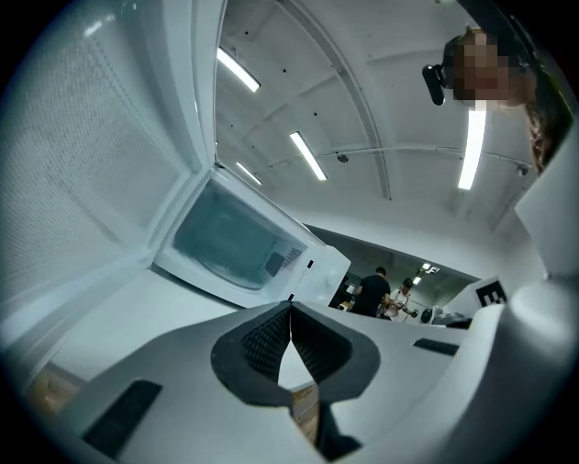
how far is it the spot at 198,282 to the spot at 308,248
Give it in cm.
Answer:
26.1 cm
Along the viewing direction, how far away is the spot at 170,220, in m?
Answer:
0.190 m
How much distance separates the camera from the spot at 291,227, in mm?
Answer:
323 mm
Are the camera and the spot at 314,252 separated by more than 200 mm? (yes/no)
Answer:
yes
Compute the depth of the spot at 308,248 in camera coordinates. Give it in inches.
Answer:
13.7 in
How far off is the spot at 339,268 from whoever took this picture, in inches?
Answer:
13.9 in
